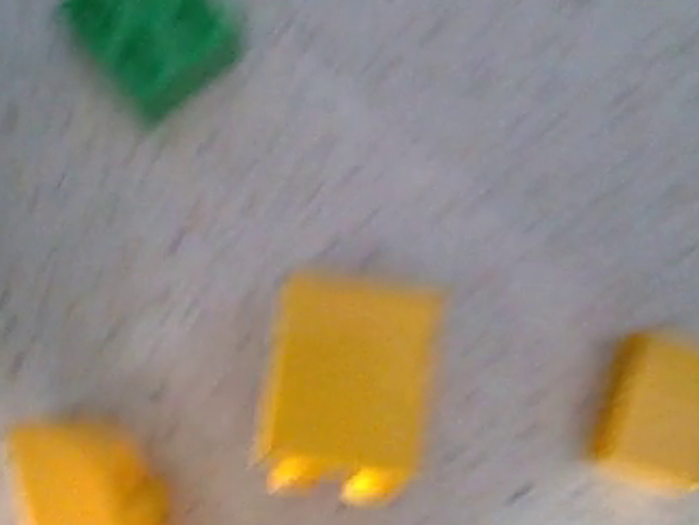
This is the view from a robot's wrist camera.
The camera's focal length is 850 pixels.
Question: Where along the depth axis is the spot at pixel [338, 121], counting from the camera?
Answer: 20.6 centimetres.

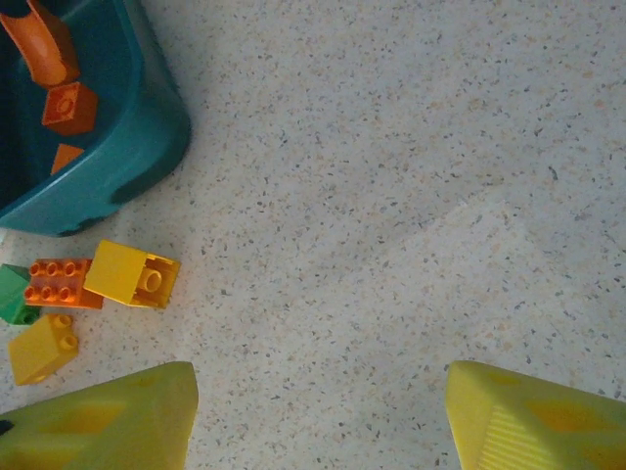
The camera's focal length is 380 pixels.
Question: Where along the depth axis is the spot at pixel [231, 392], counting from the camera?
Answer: 21.6 centimetres.

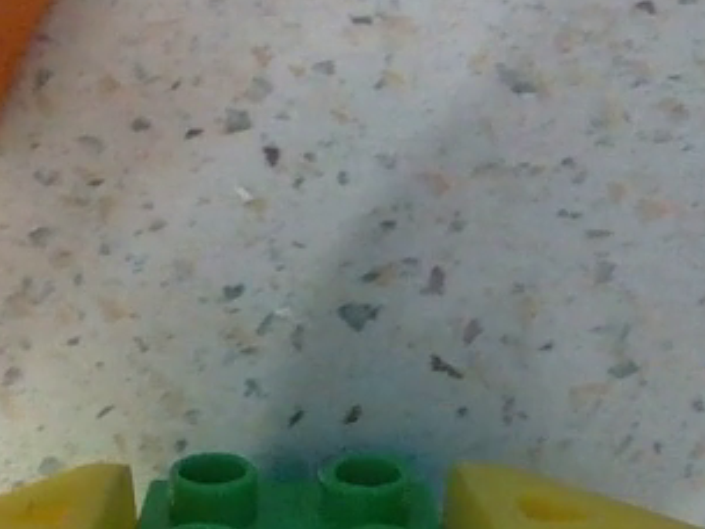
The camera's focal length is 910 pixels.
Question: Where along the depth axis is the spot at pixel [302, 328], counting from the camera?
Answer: 10.8 centimetres.

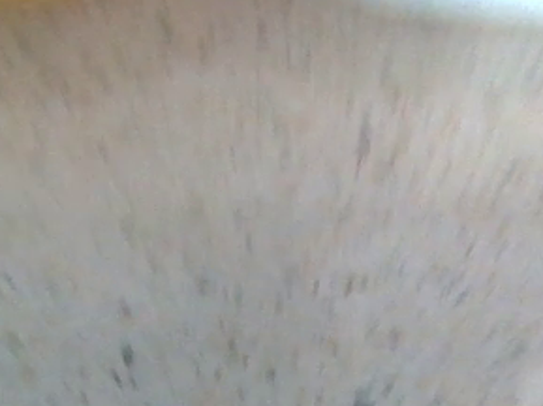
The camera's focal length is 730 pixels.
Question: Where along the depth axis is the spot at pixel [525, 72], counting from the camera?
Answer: 20.4 centimetres.

